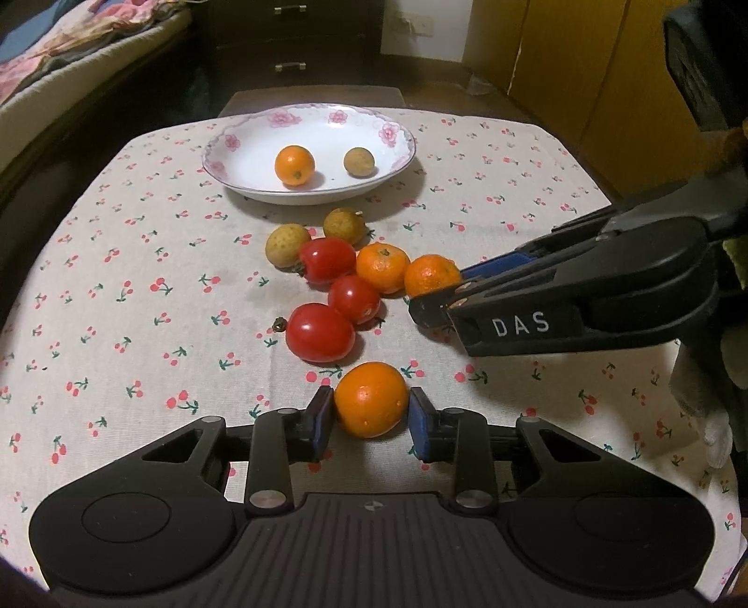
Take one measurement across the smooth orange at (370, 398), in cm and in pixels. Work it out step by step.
Real size ≈ 3.1 cm
Opposite edges: (355, 367), (387, 432)
Size in the image = √((387 − 355)² + (432 − 367)²) = 72 px
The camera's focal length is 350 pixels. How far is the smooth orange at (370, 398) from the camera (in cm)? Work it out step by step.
Depth = focal length × real size / size in the image = 350 × 3.1 / 72 = 15.1 cm
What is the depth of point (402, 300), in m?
0.217
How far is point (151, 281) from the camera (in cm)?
20.8
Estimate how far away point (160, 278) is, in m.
0.210
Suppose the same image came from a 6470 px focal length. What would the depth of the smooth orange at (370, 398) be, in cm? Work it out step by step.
Depth = focal length × real size / size in the image = 6470 × 3.1 / 72 = 278.6 cm
